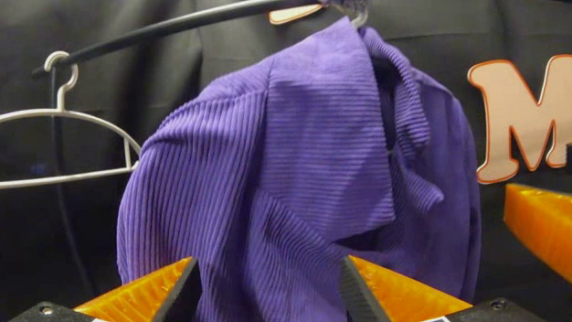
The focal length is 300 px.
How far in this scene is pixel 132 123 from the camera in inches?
21.73

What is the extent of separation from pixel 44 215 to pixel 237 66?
1.941 feet

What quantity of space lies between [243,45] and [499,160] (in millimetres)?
698

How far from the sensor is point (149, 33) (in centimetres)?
24.9

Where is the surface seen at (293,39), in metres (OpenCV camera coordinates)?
(0.022, -0.332, 0.654)

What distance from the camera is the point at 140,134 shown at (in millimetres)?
570

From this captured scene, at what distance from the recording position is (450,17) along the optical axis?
51.0 cm

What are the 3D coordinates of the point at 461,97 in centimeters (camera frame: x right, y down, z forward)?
(38.0, -14.1, 53.1)

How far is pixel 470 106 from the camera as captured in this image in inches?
20.83

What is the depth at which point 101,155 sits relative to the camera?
48.8 centimetres

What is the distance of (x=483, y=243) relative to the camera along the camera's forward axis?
0.550 metres

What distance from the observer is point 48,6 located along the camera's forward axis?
0.352 m

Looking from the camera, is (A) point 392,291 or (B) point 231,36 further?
(B) point 231,36

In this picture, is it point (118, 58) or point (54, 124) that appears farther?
point (118, 58)

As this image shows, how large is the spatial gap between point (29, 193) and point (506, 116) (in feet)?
3.062

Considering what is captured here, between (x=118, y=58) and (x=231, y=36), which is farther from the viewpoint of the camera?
(x=231, y=36)

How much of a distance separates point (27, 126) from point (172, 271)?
1.482ft
